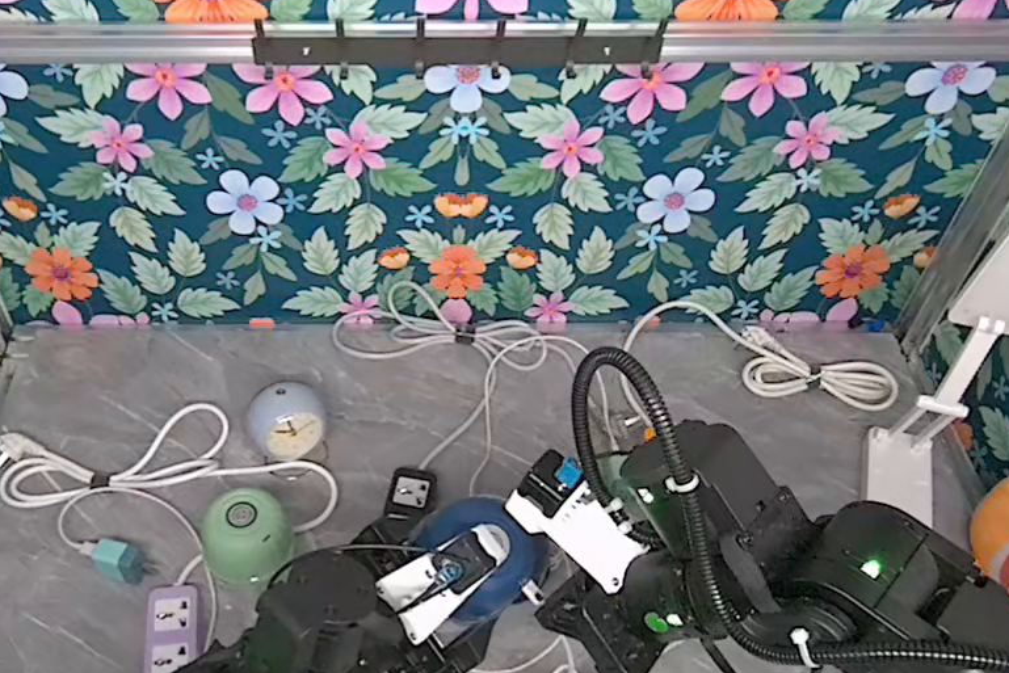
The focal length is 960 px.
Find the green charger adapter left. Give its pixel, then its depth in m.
(121, 562), 0.976 m
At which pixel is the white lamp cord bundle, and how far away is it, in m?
(778, 370), 1.173 m
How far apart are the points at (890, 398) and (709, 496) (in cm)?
72.7
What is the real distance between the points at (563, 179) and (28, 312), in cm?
70.4
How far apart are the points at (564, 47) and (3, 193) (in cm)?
64.9
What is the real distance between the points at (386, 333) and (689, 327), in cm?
40.2
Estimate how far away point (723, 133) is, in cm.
105.5
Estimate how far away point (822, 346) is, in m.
1.219
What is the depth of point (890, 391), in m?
1.114
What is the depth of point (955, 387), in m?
0.961
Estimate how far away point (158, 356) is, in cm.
121.1
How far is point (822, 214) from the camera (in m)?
1.136
